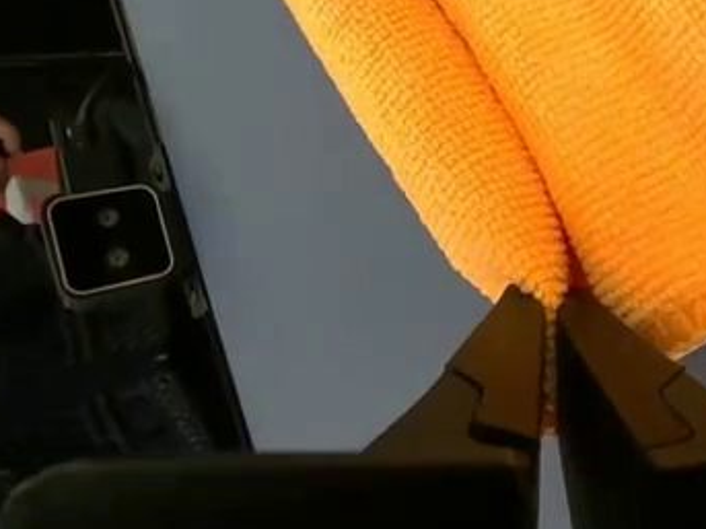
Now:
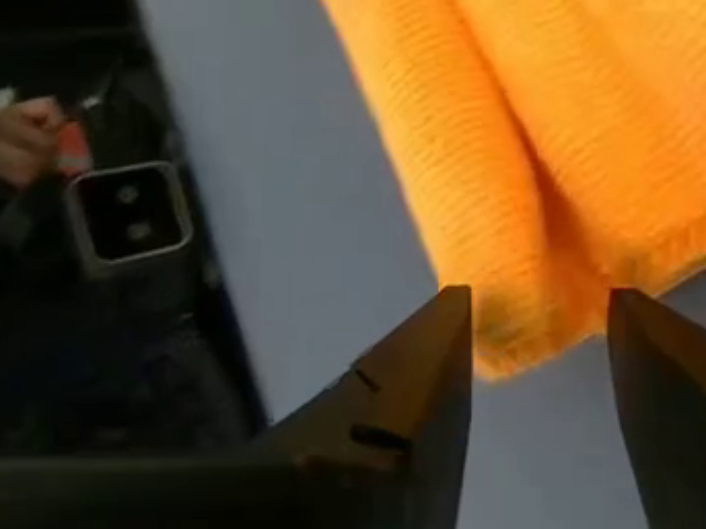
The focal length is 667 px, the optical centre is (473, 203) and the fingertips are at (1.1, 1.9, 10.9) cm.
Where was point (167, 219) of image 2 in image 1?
[153, 245]
